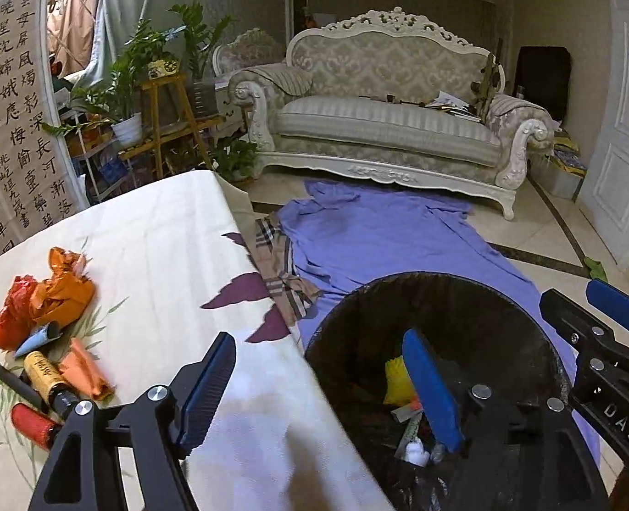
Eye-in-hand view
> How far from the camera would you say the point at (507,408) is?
6cm
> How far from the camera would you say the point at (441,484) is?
16cm
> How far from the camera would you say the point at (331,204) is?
145cm
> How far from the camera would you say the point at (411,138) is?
129cm
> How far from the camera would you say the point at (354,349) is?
31cm
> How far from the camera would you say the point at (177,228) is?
25cm
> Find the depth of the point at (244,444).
11cm
